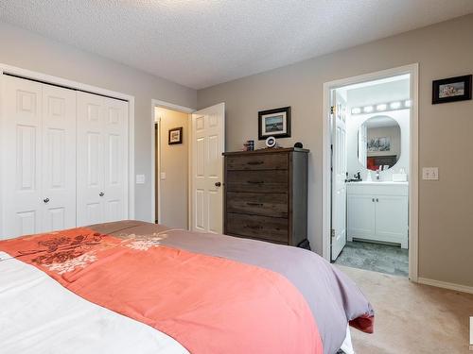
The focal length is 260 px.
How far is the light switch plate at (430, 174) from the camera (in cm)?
238.7
